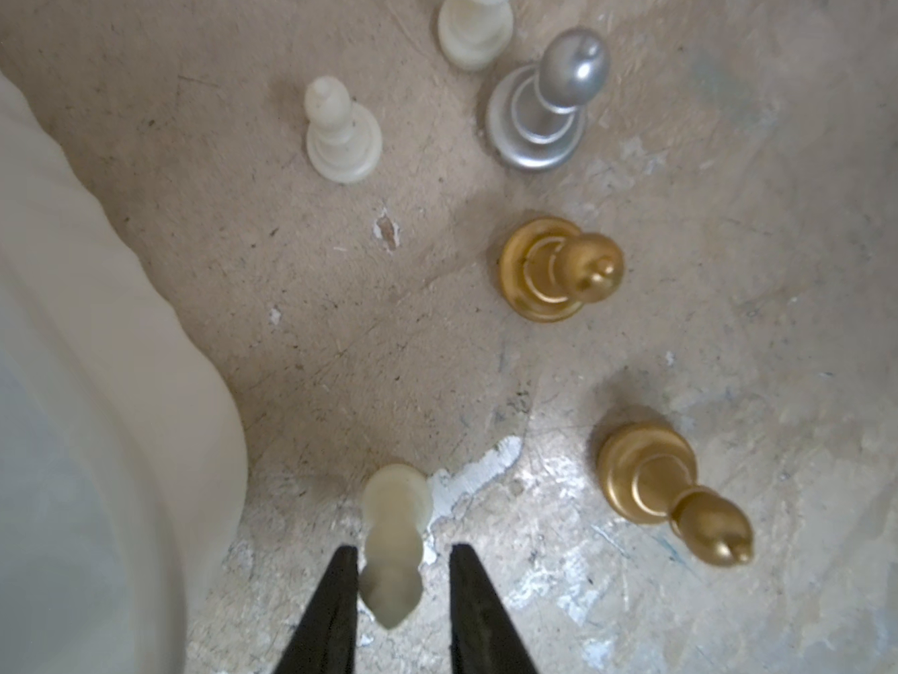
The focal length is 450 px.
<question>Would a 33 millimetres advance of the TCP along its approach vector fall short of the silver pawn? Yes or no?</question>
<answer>yes</answer>
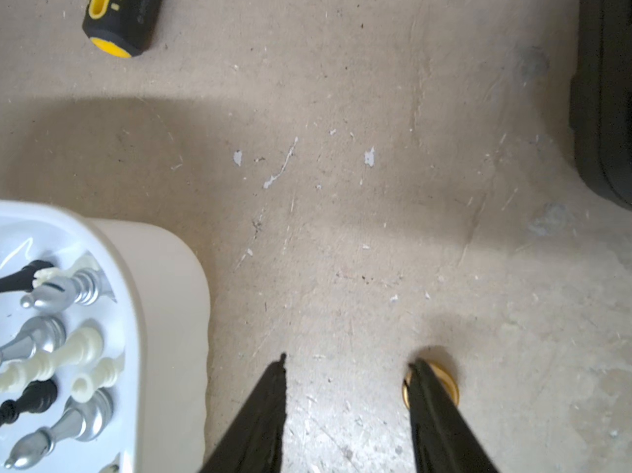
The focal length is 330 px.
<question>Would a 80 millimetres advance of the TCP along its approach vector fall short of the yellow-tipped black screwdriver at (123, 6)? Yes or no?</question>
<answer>yes</answer>
